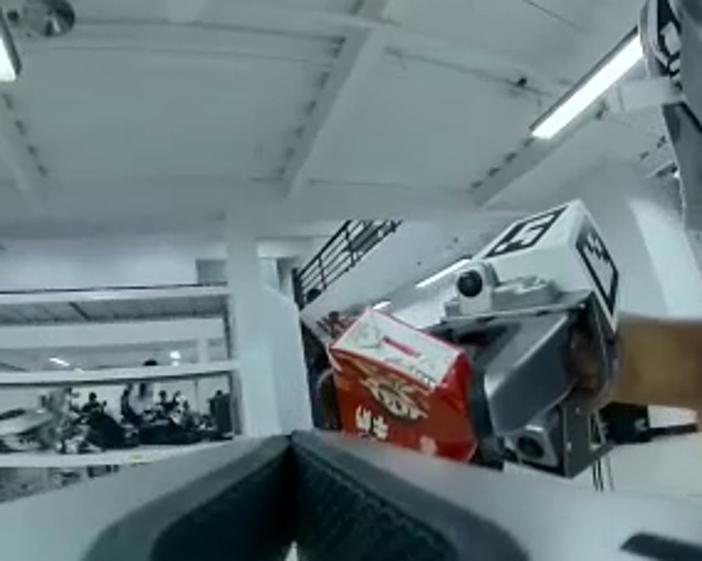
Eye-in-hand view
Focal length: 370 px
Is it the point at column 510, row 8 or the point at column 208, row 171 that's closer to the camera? point at column 510, row 8
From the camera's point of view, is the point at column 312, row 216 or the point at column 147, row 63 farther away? point at column 312, row 216
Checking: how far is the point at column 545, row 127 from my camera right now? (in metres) 2.36
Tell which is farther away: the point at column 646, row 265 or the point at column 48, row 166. point at column 646, row 265
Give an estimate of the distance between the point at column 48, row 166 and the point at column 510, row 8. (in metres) 3.44
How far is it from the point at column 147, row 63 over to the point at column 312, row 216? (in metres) 1.97
